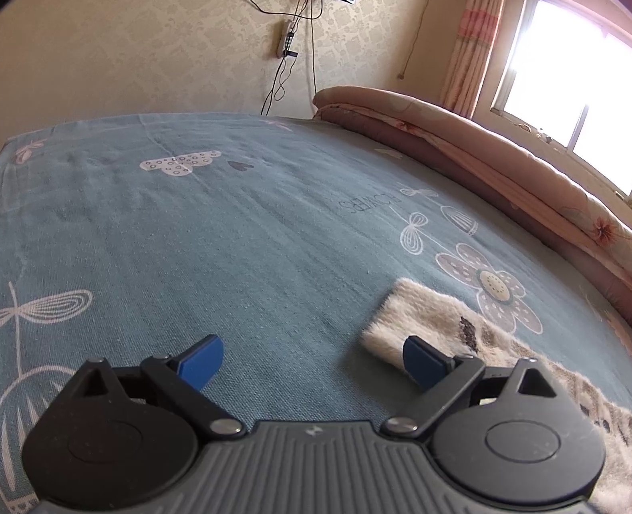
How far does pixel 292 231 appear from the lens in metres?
0.310

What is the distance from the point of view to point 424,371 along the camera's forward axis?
0.115 metres

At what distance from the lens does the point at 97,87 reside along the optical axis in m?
0.782

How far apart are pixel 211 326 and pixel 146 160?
318mm

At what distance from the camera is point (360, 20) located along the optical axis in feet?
4.618

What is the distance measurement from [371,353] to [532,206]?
73.4cm

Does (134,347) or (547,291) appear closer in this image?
(134,347)

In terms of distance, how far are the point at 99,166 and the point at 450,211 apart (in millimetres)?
590

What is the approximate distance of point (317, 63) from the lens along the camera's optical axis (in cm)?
144.5

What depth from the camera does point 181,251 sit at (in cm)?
23.6

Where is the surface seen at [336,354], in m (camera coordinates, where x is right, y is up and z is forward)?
(0.014, -0.067, 0.198)

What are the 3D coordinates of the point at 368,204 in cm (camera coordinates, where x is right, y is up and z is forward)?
(7.5, 7.5, 42.0)

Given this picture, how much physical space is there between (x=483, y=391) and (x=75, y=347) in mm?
213

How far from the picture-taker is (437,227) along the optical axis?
437mm

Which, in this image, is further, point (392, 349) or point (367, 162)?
point (367, 162)

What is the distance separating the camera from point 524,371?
70 mm

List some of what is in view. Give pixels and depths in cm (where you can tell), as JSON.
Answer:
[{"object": "blue-green bed sheet", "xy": [237, 238], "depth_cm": 27.2}, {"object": "window", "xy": [577, 90]}, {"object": "rolled pink floral quilt", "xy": [497, 158], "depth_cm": 68.6}]

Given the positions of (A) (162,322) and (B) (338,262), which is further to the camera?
(B) (338,262)
